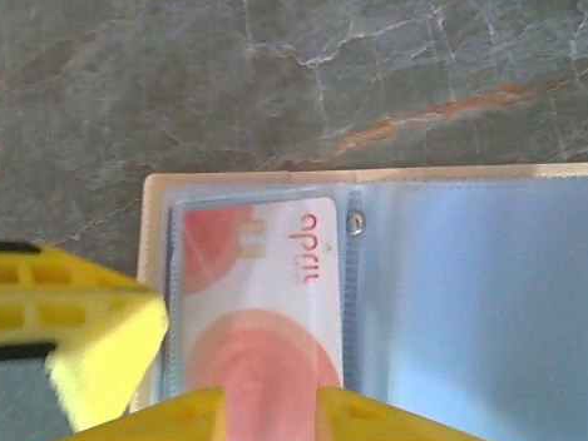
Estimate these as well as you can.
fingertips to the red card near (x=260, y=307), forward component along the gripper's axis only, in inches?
Close to 2.1 inches.
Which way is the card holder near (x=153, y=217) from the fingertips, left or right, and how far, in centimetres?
4.3 centimetres to the left.
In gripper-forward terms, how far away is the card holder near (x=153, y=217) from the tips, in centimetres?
9.4 centimetres in the pointing direction.
